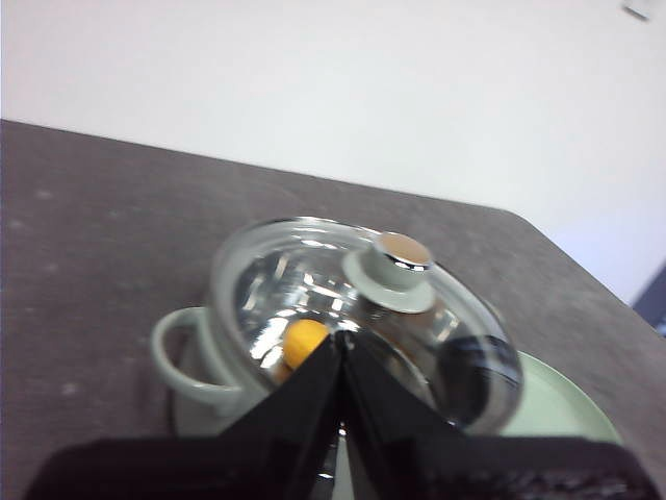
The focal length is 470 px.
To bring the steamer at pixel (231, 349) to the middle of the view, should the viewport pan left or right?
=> Left.
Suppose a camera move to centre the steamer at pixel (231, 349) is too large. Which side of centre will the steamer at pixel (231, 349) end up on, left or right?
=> Right.
